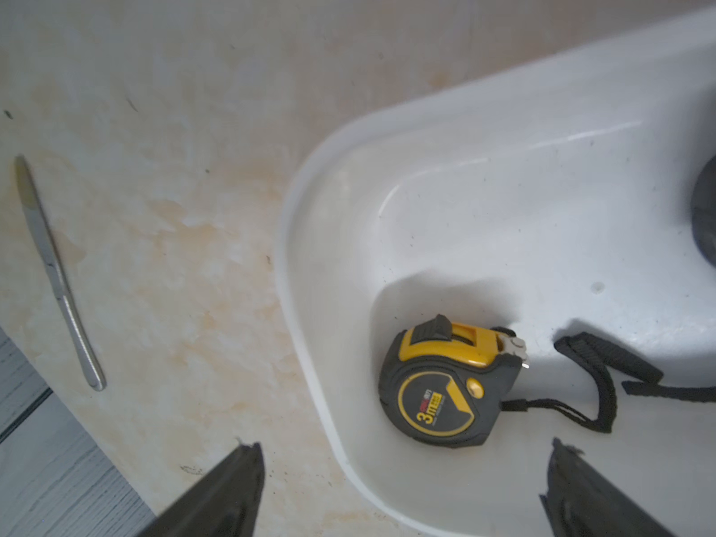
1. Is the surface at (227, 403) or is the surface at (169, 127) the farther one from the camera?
The surface at (227, 403).
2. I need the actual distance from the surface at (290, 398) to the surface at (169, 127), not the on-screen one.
6.8 inches.
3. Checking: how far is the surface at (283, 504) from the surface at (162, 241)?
9.0 inches.
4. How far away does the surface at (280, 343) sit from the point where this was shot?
8.1 inches.
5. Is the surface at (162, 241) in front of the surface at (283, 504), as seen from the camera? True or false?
True.
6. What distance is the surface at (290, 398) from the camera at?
8.7 inches.
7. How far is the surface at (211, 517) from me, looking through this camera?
2.9 inches.
